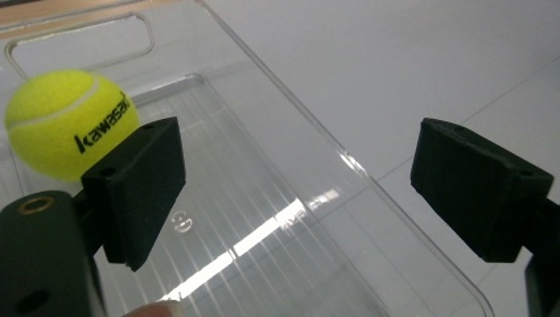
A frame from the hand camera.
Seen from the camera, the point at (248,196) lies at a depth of 0.200 m.
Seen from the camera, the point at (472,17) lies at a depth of 0.391 m.
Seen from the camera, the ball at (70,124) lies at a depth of 0.146 m.
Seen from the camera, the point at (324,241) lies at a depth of 0.189 m.
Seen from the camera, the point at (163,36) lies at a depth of 0.293 m.
